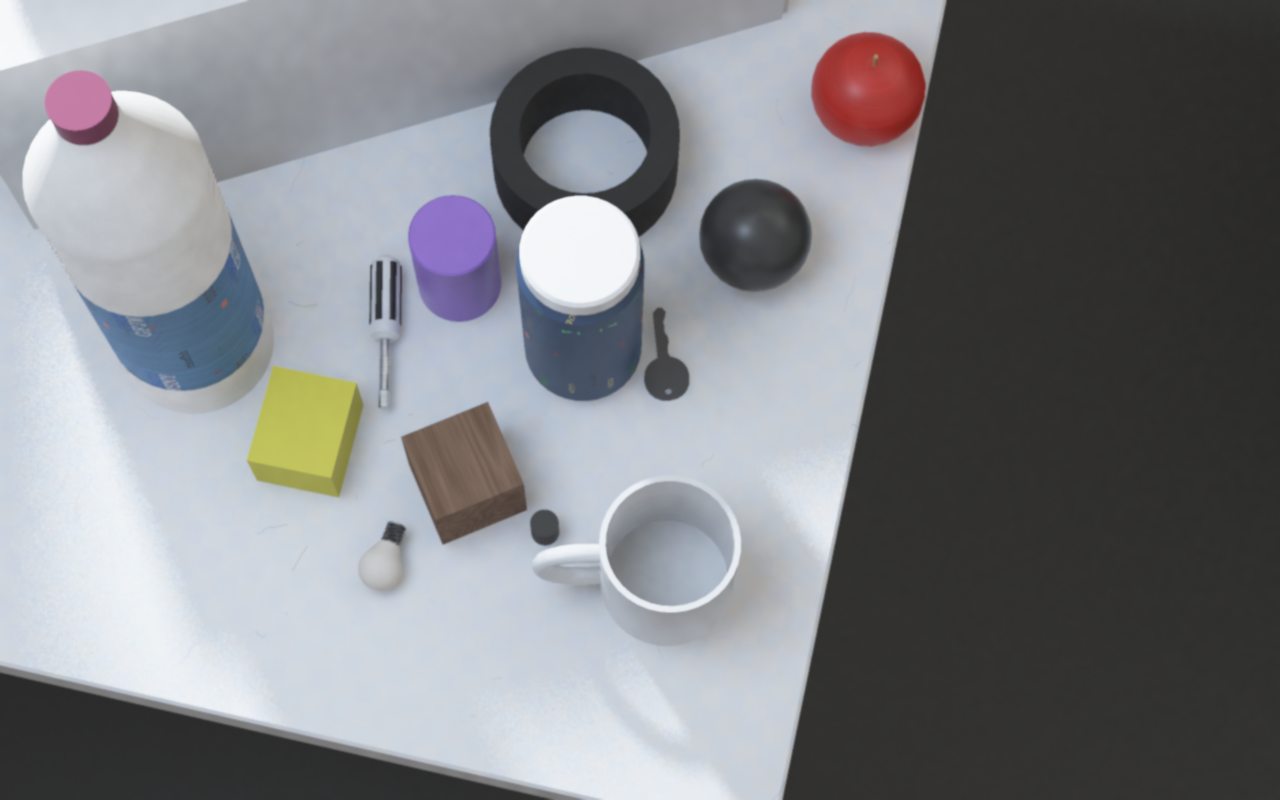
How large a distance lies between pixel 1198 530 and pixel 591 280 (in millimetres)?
1000

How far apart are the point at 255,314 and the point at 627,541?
0.242 metres

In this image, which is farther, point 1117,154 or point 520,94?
point 1117,154

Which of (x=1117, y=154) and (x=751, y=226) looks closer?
(x=751, y=226)

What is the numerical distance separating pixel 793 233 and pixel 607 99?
0.151m

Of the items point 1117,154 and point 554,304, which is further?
point 1117,154

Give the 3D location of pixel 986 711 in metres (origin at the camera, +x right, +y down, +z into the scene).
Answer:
(0.299, 0.269, 1.941)

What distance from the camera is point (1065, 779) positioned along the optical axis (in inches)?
75.69

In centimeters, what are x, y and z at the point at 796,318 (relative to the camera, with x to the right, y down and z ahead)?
(9.1, -4.8, 131.4)

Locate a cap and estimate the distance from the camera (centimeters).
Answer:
(544, 527), 125.2 centimeters

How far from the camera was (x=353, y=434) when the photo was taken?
1280mm

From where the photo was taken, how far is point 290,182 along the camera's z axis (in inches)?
52.69

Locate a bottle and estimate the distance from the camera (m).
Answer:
(148, 243), 1.070 m

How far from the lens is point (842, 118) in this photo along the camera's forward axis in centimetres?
130.7

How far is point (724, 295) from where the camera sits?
1.318 meters

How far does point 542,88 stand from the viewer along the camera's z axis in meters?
1.308

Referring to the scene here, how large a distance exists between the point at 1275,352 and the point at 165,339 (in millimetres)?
1204

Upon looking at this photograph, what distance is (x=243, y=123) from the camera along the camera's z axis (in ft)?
4.203

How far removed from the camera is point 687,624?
1207mm
